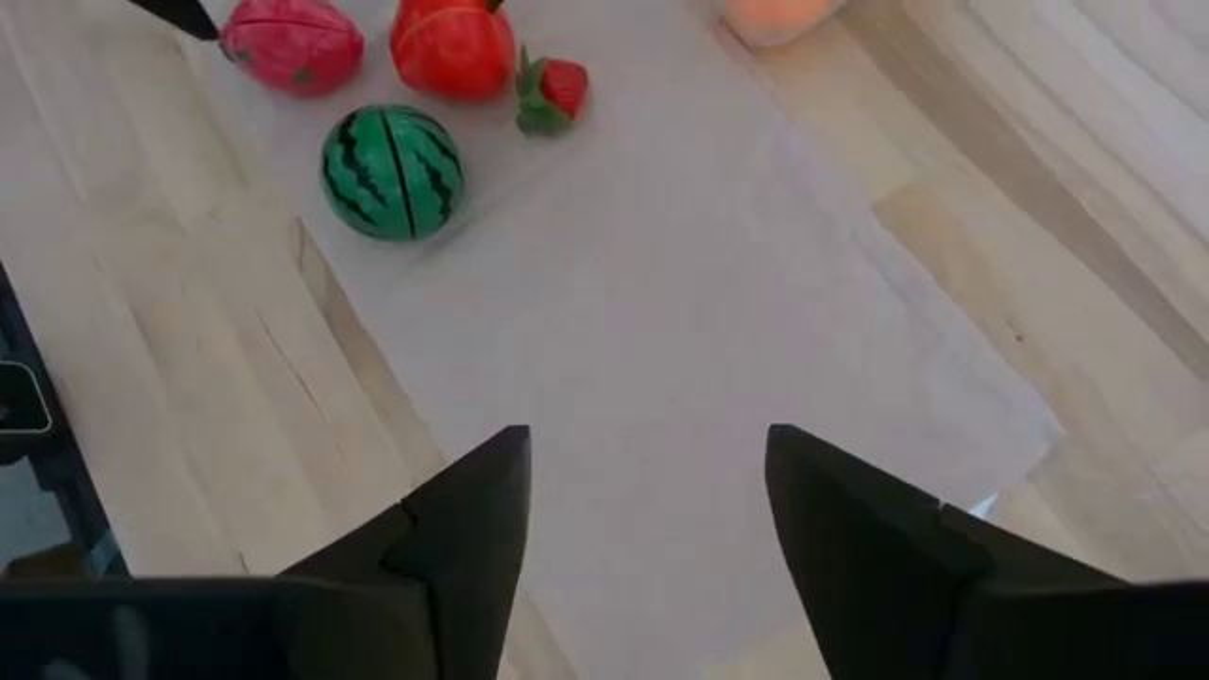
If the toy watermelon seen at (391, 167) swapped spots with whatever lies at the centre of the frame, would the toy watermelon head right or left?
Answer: right
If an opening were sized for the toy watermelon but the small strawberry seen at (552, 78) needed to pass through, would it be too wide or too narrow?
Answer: too wide
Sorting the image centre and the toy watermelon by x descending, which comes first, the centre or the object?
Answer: the centre
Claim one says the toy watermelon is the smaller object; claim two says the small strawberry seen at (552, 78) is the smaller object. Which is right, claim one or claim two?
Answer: claim two
